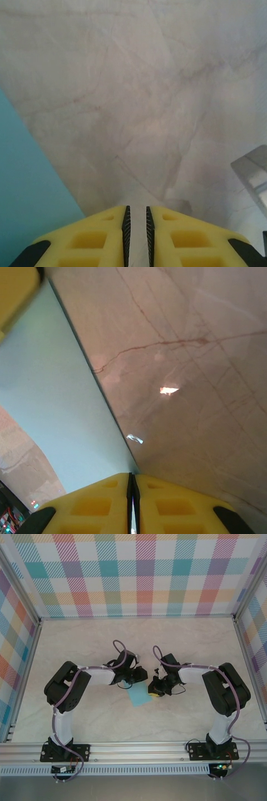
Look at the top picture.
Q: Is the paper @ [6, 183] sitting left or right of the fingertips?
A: left
